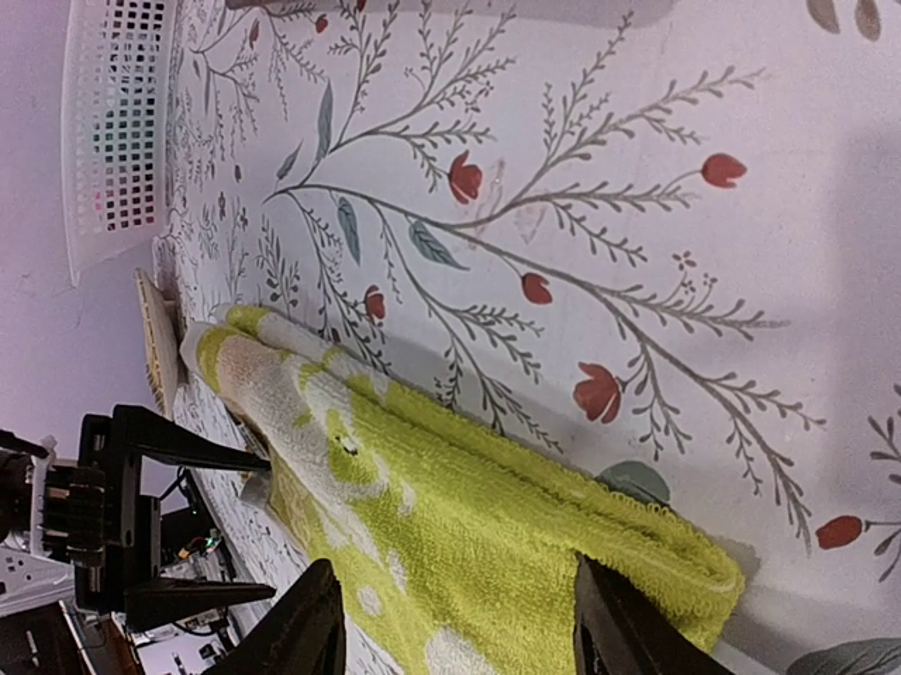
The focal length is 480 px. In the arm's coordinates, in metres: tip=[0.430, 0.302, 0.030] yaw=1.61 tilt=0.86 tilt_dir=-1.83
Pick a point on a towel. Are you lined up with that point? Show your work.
Towel: at (452, 530)
Where the gripper would land if lowered vertically: (505, 550)
Error right in the image ≈ -0.017 m
Error up in the image ≈ -0.002 m
Image right, in the arm's axes = (cos(yaw), sin(yaw)) = (cos(1.61), sin(1.61)) = (-0.039, 0.999)
Image up, in the arm's axes = (-sin(yaw), cos(yaw)) = (-0.999, -0.039)
Move = error right × image right + error up × image up = -0.017 × (-0.039, 0.999) + (-0.002) × (-0.999, -0.039) = (0.003, -0.017) m
New position = tip + move = (0.430, 0.302) + (0.003, -0.017) = (0.433, 0.285) m
Length of the move = √(0.003² + (-0.017)²) = 0.017 m
Lined up (within 0.02 m)? 0.017 < 0.02, so yes
